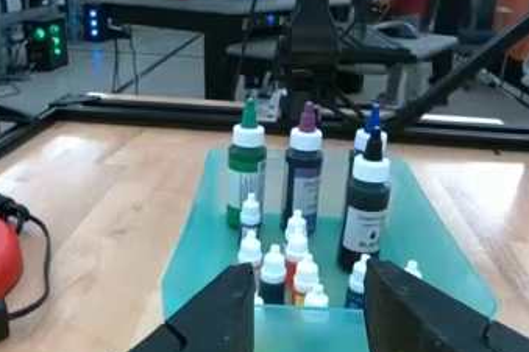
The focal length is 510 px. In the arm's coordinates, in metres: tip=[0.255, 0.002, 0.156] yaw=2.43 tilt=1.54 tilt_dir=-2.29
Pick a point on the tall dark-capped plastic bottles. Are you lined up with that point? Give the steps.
Tall dark-capped plastic bottles: at (369, 197)
Going straight down, the gripper lands: below the picture
Offset right in the picture ≈ 0.076 m
Offset up in the picture ≈ 0.246 m
Picture right, in the arm's axes = (cos(yaw), sin(yaw)) = (cos(2.43), sin(2.43)) = (-0.757, 0.653)
Picture up, in the arm's axes = (-sin(yaw), cos(yaw)) = (-0.653, -0.757)
Move = offset right * picture right + offset up * picture up = 0.076 * (-0.757, 0.653) + 0.246 * (-0.653, -0.757) = (-0.218, -0.137) m
New position = tip + move = (0.255, 0.002) + (-0.218, -0.137) = (0.037, -0.135) m
Distance to move = sqrt((-0.218)^2 + (-0.137)^2) = 0.257 m
Lined up (within 0.02 m)? 0.257 >= 0.02, so no
